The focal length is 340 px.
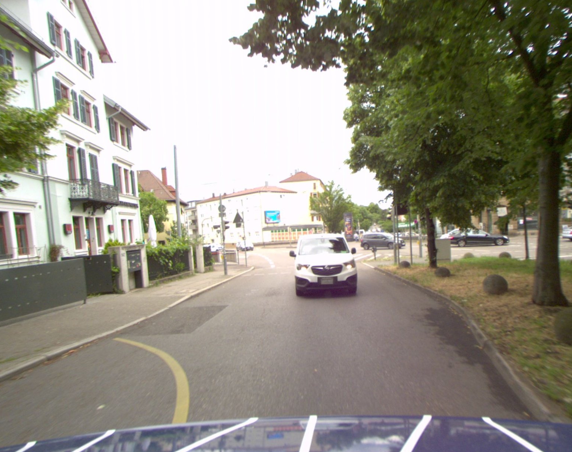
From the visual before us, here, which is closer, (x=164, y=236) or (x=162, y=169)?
(x=164, y=236)

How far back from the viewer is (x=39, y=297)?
861 cm

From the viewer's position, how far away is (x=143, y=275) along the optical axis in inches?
519

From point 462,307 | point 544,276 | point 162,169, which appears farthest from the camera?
point 162,169

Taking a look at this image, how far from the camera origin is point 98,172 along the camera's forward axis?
20.6m

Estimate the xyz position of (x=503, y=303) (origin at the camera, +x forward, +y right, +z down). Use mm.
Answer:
(6342, 4418, 1547)

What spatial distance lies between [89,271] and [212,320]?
5.96 meters

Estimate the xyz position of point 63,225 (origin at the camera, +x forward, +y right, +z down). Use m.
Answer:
(16.84, -10.27, 0.02)

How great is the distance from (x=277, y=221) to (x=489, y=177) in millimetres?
68846

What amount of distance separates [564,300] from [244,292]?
9.12m

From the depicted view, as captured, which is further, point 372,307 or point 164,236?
point 164,236

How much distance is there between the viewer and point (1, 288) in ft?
25.1

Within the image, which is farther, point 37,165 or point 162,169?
point 162,169

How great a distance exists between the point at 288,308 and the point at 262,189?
6934 cm

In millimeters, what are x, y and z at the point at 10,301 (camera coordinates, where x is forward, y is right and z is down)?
(7882, -5962, 1677)

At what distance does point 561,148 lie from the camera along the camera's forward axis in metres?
4.84

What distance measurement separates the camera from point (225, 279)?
54.4ft

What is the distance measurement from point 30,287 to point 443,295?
9.88m

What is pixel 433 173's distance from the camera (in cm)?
1030

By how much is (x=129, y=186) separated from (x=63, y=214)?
8.75 m

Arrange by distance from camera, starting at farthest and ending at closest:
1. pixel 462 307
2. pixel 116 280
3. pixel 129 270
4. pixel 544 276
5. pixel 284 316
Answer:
pixel 129 270 → pixel 116 280 → pixel 284 316 → pixel 462 307 → pixel 544 276

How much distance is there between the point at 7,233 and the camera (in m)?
13.7

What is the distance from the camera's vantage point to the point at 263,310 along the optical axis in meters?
8.50
